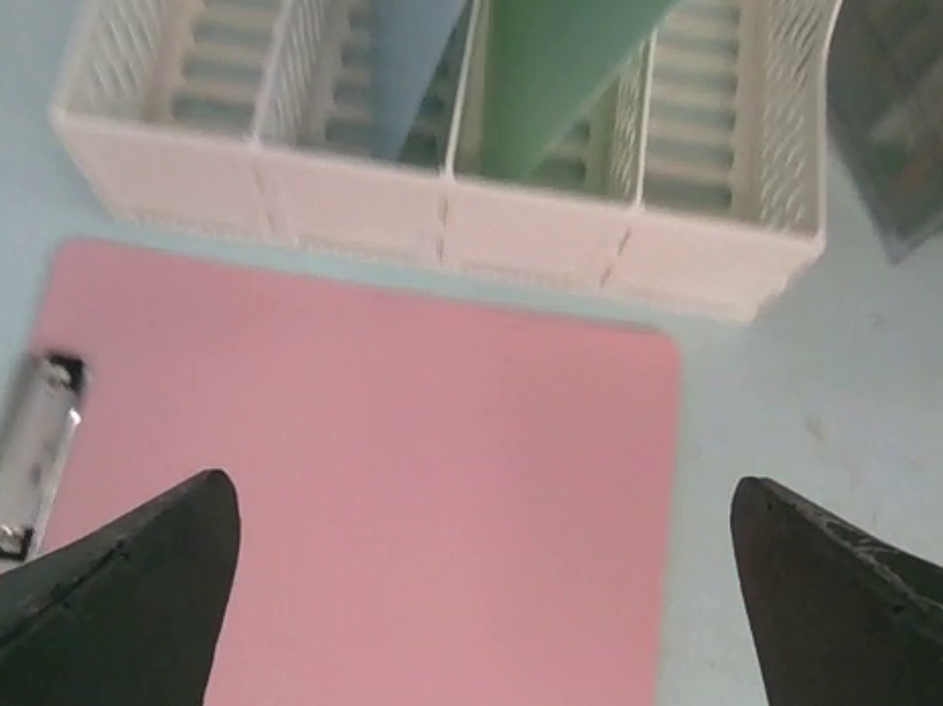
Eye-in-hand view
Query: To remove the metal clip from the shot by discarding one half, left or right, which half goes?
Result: Left
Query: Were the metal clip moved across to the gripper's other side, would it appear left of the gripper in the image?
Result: No
